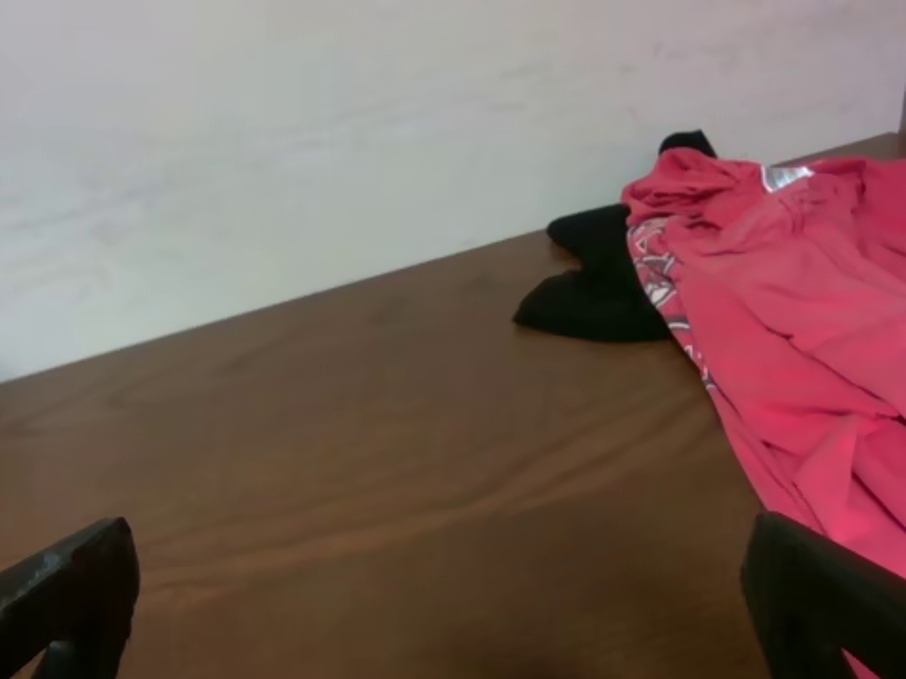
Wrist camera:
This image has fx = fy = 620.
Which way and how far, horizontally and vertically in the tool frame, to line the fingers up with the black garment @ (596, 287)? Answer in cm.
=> 11.9 to the right; 8.6 down
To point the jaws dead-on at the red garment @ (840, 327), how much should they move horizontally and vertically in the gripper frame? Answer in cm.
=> 22.7 to the right; 6.6 down
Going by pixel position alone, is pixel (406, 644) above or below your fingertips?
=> below
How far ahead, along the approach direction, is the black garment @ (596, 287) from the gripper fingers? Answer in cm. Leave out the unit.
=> 37.3
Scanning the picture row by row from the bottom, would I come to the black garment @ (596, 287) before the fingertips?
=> no
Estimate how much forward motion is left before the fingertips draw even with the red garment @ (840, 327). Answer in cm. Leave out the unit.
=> 24.9
